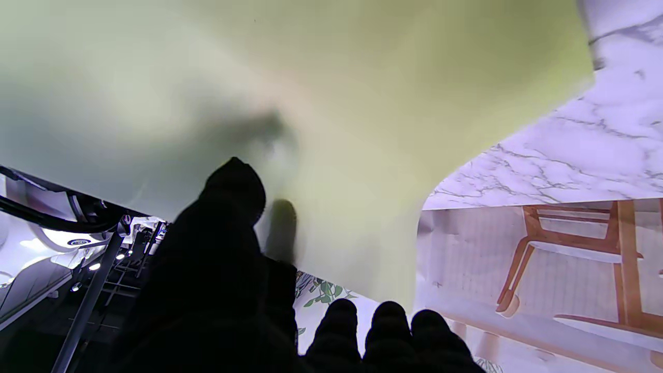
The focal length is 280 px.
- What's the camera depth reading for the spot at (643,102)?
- The spot at (643,102) sits about 18.3 centimeters away.
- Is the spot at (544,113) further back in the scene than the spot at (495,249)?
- Nope.
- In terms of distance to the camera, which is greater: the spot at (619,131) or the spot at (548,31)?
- Looks like the spot at (619,131).
